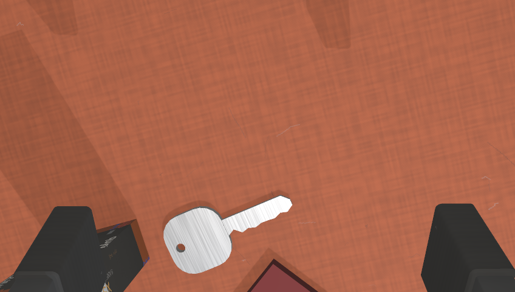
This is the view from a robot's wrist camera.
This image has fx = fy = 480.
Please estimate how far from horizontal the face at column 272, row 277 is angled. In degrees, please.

0

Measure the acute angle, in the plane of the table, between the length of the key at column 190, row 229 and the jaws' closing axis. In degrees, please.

24

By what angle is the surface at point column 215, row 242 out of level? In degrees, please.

0

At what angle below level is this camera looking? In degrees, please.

81

